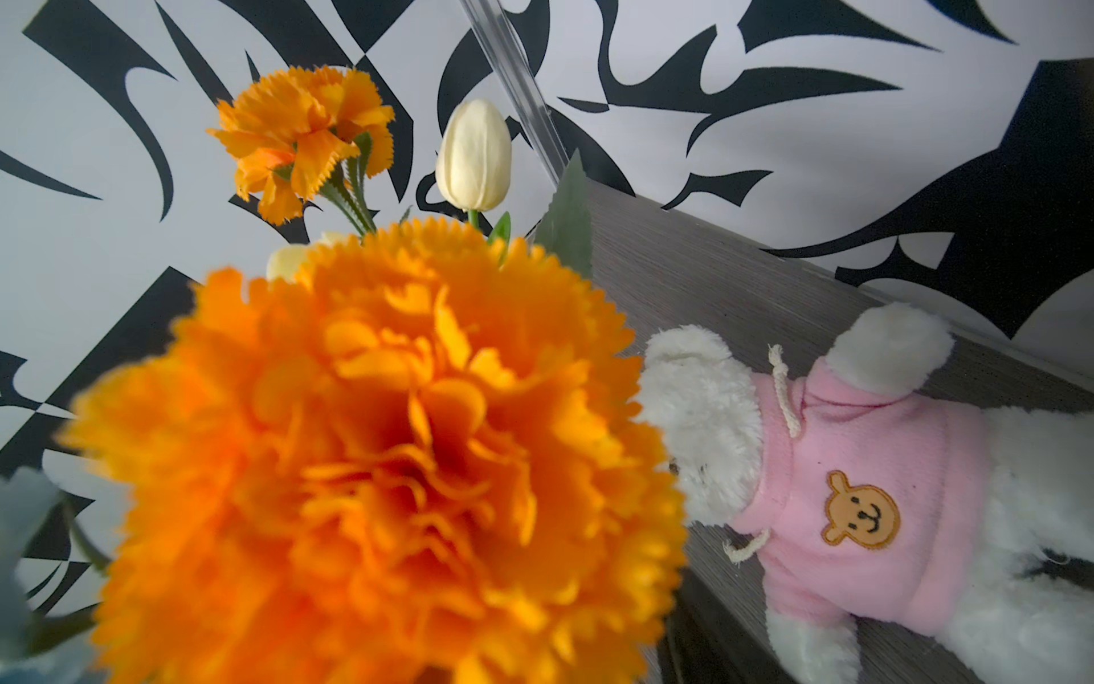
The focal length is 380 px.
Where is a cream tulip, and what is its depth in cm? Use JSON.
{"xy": [473, 155], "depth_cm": 17.0}
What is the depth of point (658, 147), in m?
0.43
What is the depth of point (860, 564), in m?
0.21
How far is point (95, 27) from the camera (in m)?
0.34
